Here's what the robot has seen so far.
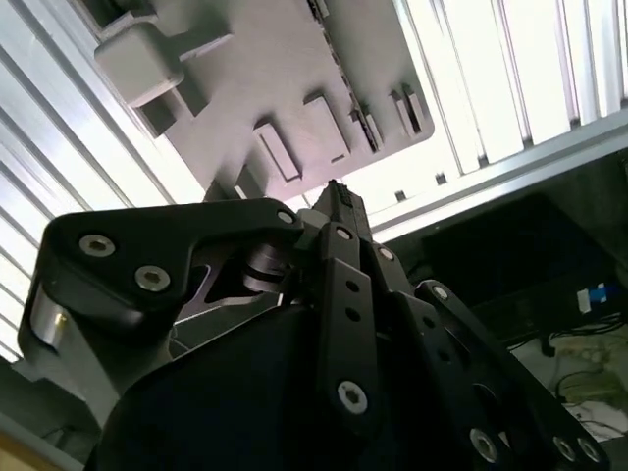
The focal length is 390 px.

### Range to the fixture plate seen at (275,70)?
The camera is 30.3 cm from the fixture plate seen at (275,70).

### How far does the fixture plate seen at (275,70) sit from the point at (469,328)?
It's about 26.0 cm.

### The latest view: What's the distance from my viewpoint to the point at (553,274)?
About 101.1 cm.

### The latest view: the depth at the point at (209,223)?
Its depth is about 9.6 cm.

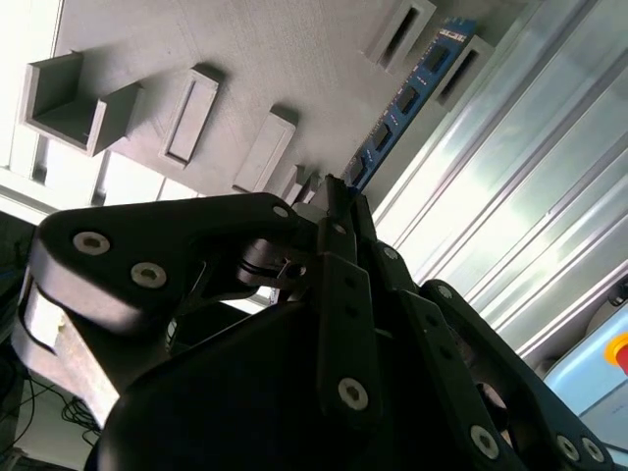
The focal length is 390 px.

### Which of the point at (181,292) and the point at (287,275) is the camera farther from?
The point at (287,275) sits farther back.

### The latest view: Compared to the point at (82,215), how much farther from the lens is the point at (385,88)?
The gap is 14.1 cm.

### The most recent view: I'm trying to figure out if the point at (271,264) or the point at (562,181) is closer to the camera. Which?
That would be the point at (271,264).

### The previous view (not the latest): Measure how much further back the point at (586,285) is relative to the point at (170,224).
91.2 cm.

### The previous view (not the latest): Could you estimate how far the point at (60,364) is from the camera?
About 7.9 cm.

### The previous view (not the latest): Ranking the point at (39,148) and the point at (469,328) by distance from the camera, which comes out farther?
Looks like the point at (39,148).

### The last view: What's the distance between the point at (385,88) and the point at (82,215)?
Roughly 18.3 cm in a straight line.

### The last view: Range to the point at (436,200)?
That's 26.0 cm.

